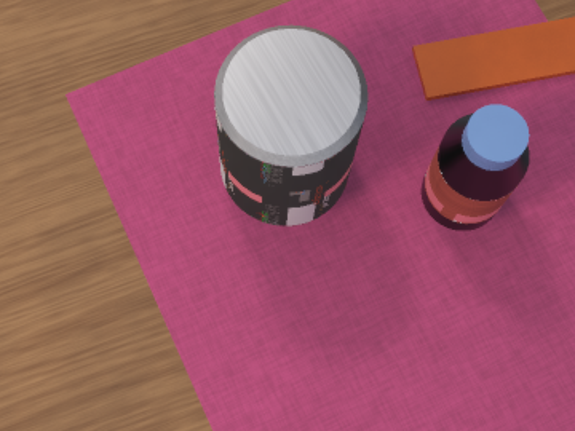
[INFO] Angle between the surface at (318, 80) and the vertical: 90°
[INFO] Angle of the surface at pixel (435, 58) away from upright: 90°
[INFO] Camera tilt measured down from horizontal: 73°
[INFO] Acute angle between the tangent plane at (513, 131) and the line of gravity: 90°
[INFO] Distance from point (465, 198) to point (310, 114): 0.102 m
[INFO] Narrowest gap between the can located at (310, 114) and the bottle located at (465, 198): 0.042 m
